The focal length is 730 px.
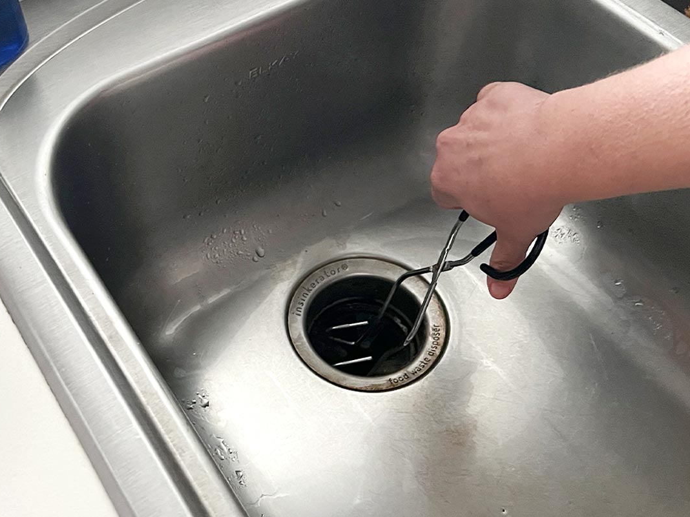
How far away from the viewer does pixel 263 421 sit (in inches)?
23.4

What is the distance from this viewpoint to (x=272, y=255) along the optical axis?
2.26ft

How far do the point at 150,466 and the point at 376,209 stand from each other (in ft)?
1.37

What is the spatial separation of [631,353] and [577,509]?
0.50ft

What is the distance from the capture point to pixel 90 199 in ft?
1.78

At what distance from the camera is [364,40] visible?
2.11 feet

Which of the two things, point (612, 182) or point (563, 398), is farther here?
point (563, 398)

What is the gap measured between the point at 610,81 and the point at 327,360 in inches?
14.2

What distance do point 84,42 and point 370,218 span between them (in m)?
0.30

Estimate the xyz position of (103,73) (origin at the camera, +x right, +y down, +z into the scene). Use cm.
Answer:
(-18, -13, 54)

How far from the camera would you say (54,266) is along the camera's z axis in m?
0.43

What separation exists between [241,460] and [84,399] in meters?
0.22

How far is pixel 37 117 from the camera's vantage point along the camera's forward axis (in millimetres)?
510

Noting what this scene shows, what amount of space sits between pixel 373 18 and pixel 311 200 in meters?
0.18

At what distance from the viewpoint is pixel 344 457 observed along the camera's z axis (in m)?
0.58

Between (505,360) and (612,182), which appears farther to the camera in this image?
(505,360)

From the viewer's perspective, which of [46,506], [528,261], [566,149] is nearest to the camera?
[46,506]

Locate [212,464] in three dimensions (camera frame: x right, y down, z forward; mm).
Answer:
(-66, 103, 366)

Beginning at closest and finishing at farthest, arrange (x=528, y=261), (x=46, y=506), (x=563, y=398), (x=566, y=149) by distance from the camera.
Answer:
1. (x=46, y=506)
2. (x=566, y=149)
3. (x=528, y=261)
4. (x=563, y=398)

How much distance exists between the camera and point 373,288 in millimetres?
693

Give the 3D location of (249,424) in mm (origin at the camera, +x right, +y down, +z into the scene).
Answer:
(-77, 134, 591)

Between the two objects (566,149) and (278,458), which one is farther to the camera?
(278,458)

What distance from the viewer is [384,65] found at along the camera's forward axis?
675mm
